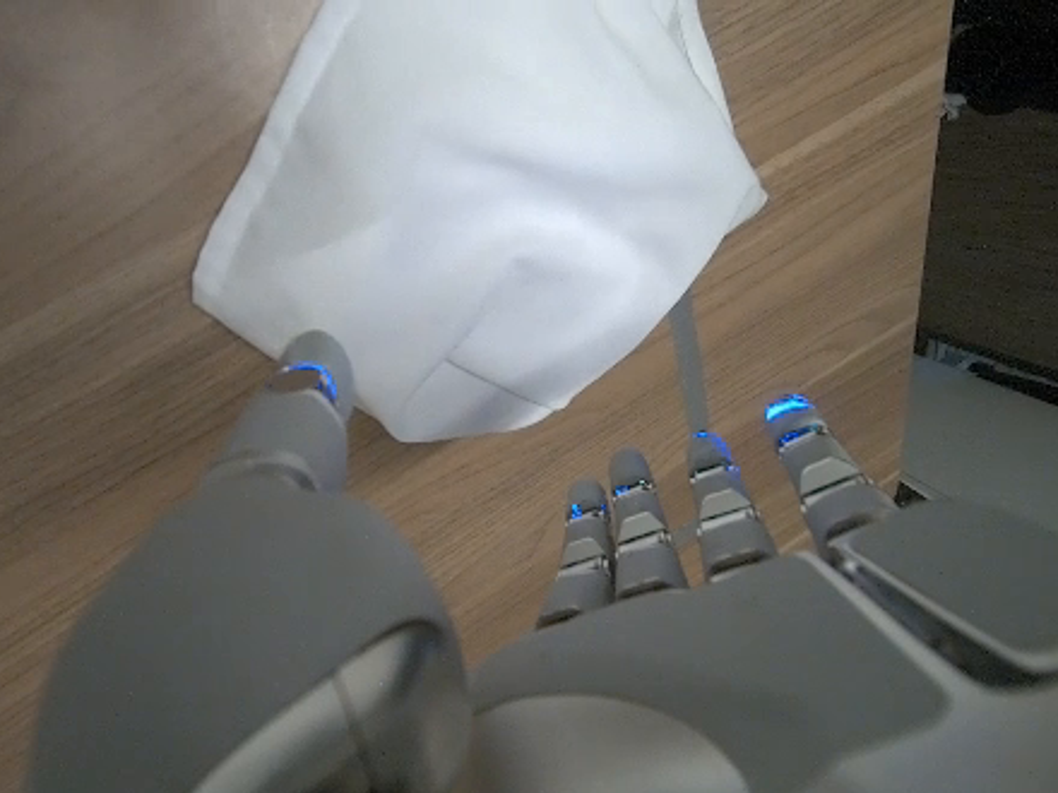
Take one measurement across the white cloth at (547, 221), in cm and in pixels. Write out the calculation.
Real span ~ 25.4 cm
Edges: (217, 221), (739, 221)
Apparent span = 739 - 217 = 522 px
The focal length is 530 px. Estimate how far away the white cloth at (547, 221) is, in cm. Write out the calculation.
Depth = focal length * real span / apparent span = 530 * 25.4 / 522 = 25.8 cm
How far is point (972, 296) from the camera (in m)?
1.55
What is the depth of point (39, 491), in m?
0.27
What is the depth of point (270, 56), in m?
0.22
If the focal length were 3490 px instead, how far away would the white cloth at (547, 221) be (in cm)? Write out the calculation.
Depth = focal length * real span / apparent span = 3490 * 25.4 / 522 = 169.8 cm
